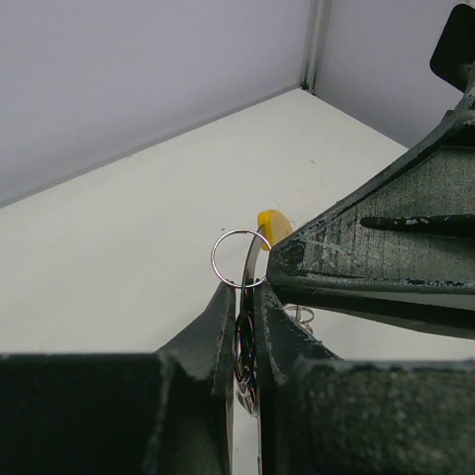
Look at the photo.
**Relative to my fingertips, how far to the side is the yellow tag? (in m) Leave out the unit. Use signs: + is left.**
-0.011

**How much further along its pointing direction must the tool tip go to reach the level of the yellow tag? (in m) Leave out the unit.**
0.033

